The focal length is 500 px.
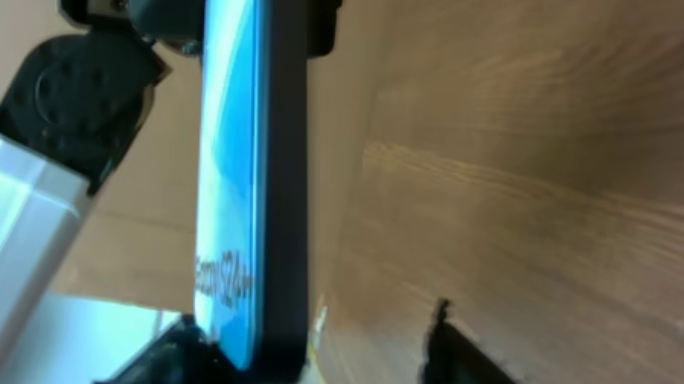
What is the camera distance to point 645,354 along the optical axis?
332mm

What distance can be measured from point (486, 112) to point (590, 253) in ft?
0.716

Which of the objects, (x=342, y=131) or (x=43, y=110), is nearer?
(x=43, y=110)

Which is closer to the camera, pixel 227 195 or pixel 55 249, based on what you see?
pixel 227 195

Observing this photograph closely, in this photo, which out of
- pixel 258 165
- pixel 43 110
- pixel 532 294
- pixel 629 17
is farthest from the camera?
pixel 532 294

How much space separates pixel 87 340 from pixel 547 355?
355.4 cm

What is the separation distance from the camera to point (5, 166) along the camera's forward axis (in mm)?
233

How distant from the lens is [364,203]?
2.788 ft

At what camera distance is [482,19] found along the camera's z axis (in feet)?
1.972

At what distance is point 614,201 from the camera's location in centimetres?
37.5

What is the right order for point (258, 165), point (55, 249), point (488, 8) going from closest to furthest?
point (258, 165) → point (55, 249) → point (488, 8)

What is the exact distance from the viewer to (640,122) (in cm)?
36.5

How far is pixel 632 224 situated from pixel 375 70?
0.623 meters

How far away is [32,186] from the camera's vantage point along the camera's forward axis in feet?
0.783

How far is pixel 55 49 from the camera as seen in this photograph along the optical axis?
0.736ft

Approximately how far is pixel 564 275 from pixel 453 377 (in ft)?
1.202

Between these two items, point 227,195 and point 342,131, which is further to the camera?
point 342,131

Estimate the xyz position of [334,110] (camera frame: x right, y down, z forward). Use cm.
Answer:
(-1.5, -14.9, 89.8)

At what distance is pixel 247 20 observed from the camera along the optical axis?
7.3cm

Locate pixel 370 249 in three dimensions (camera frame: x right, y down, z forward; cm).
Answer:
(4.4, 8.8, 78.2)

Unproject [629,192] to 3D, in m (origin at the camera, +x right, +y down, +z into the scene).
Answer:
(0.208, 0.000, 0.364)

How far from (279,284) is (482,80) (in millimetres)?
558

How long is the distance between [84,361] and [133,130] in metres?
3.654
